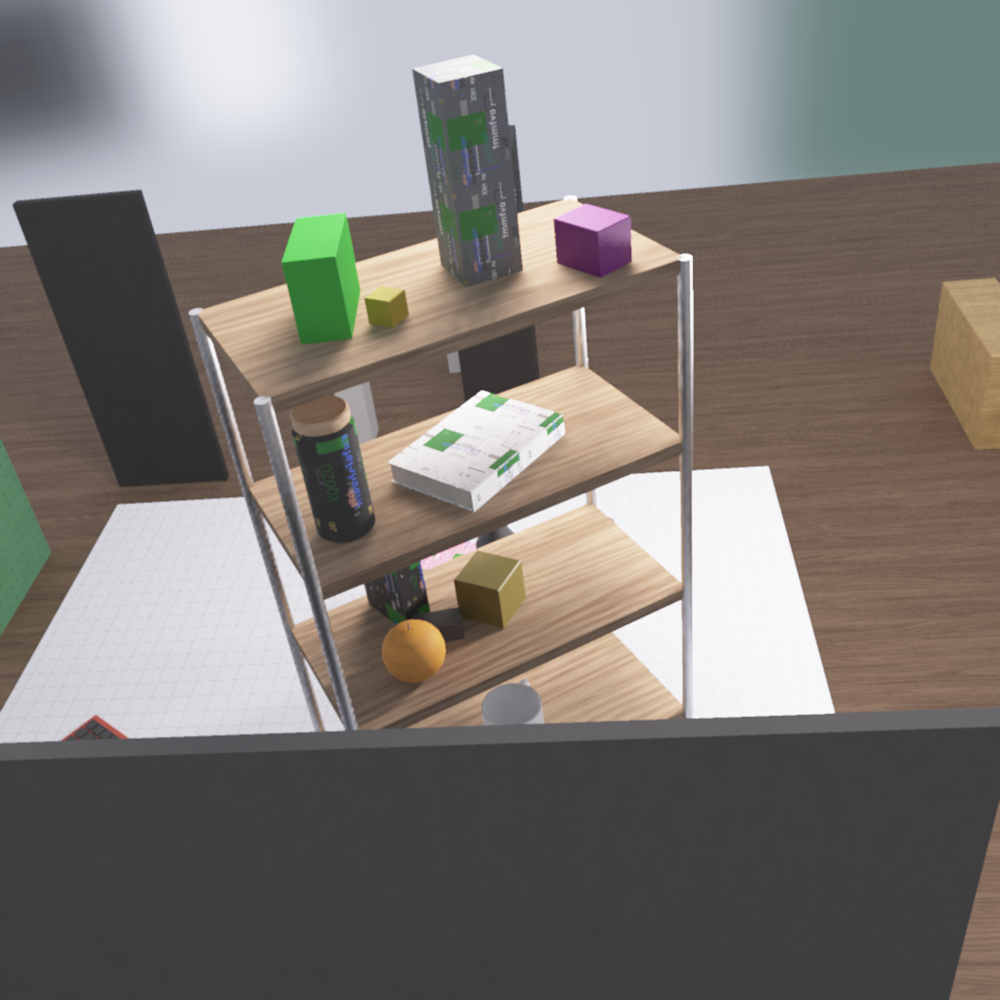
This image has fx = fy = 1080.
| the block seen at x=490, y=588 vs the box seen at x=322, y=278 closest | The box. |
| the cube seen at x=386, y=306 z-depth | 105 cm. |
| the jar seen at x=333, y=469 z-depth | 110 cm. |
